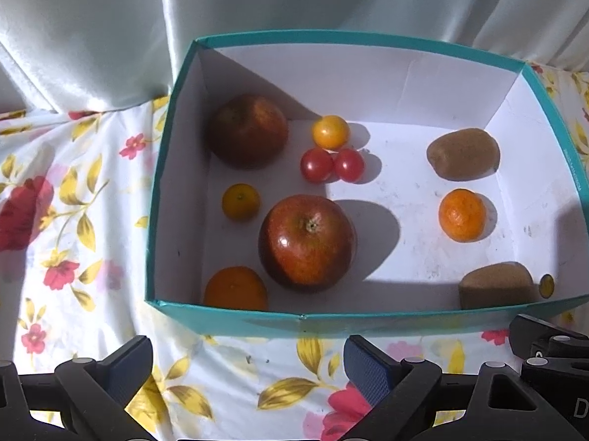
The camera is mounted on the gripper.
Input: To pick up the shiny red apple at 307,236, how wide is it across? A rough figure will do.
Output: about 7 centimetres
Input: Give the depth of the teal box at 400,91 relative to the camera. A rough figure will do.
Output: about 29 centimetres
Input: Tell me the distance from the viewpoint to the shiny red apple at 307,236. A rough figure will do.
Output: about 24 centimetres
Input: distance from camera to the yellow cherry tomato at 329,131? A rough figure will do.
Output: about 30 centimetres
